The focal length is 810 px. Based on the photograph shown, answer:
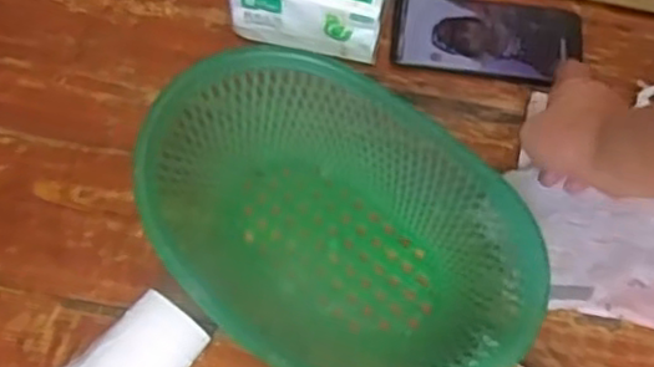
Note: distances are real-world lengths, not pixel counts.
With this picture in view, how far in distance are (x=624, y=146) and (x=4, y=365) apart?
0.435 m

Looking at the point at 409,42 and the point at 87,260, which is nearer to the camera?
the point at 87,260

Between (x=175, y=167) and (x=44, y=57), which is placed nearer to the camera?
(x=175, y=167)

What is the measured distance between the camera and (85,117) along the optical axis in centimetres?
67.3

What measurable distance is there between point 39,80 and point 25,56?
27mm

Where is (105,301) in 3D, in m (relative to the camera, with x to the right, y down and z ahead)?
(-0.161, 0.086, 0.591)

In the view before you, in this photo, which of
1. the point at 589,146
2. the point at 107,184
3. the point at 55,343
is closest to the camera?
the point at 589,146

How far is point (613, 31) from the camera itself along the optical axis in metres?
0.711

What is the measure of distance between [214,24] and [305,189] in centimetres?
18.0

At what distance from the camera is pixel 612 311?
58.2cm

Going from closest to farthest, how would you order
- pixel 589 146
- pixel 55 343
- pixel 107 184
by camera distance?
pixel 589 146
pixel 55 343
pixel 107 184

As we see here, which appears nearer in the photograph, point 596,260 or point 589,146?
point 589,146

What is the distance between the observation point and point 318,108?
0.639 m

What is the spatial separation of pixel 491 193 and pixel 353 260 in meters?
0.112

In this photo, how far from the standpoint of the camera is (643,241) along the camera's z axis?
1.973 feet

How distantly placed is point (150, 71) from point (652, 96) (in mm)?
412

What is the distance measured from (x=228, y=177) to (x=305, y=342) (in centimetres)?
14.3

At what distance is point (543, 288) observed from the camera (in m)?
0.540

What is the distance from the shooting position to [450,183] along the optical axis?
604 mm

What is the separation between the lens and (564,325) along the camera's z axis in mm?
588

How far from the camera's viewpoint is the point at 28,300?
59.0cm

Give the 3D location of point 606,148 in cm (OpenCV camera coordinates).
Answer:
(15.5, -1.9, 45.2)

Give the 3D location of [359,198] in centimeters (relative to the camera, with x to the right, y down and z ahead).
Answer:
(2.5, 1.2, 62.7)
